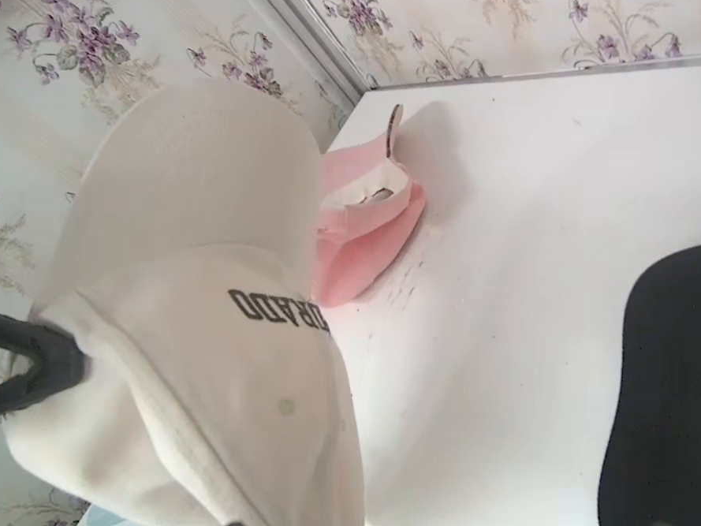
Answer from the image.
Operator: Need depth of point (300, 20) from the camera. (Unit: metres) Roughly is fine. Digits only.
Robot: 0.77
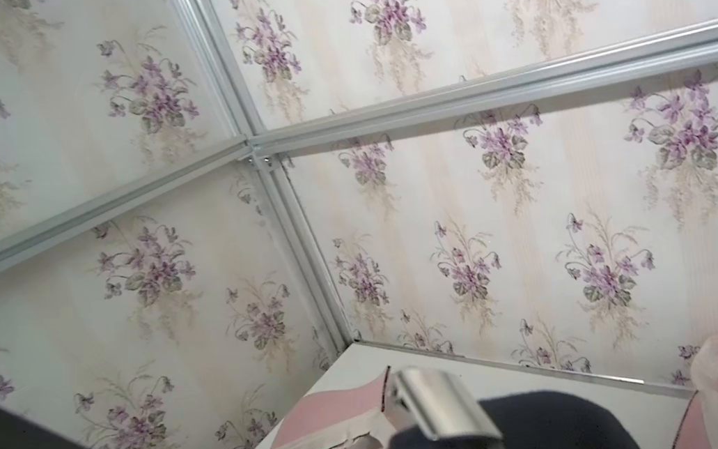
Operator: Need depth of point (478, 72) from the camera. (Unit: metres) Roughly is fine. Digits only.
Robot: 0.55
